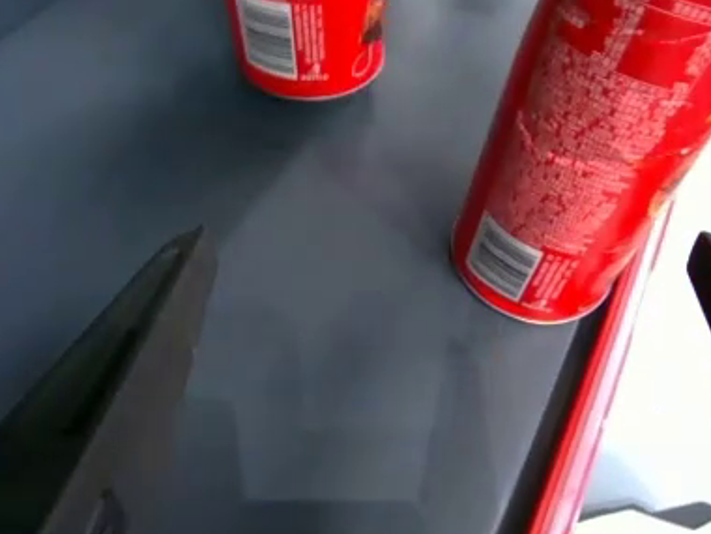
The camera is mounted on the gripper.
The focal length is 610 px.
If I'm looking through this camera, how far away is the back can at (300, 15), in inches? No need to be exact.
9
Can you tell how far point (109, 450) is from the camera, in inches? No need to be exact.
3
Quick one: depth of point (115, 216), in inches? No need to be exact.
10
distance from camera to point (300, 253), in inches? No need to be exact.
9
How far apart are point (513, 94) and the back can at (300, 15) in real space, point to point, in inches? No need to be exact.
4
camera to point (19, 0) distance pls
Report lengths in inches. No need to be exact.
12
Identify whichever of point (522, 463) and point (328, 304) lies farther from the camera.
point (328, 304)
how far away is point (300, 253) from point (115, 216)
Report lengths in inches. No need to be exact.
3
